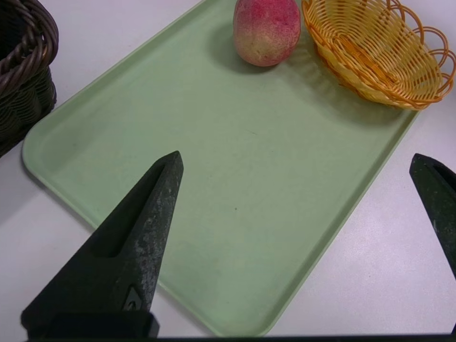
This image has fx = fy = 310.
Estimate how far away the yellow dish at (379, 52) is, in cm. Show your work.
True span ≈ 14.1 cm
Edges: (318, 55), (454, 55)
Span in the image = 454 - 318 = 136 px
Distance from the camera = focal length · true span / span in the image = 310 · 14.1 / 136 = 32.1 cm
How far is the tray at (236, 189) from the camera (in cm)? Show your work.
True span ≈ 27.4 cm
Edges: (110, 68), (335, 237)
Span in the image = √((335 - 110)² + (237 - 68)²) = 281 px
Distance from the camera = focal length · true span / span in the image = 310 · 27.4 / 281 = 30.2 cm
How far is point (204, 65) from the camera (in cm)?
32.7
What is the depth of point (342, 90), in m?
0.346
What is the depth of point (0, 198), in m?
0.255
